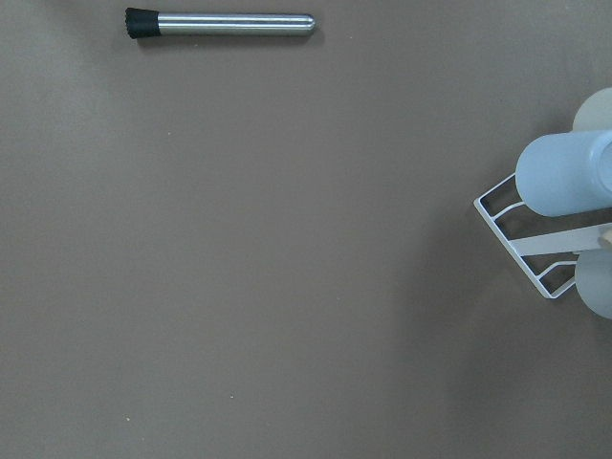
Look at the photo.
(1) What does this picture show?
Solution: A plain grey-brown surface seen from above, with a silver metal cylinder with a black end near the top and a white wire rack holding light-coloured cups at the right edge.
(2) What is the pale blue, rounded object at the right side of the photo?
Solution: A pale blue cup
(3) Judging from the image, how far is the surface at column 237, row 76 from the surface at column 114, row 100 in millimeters? Tell me briefly.
Solution: approx 140 mm
(4) Roughly how far is the surface at column 79, row 53 from the metal rod at column 225, row 22 in the actual scene in millimeters? Tell me briefly.
Solution: It comes to 170 mm.
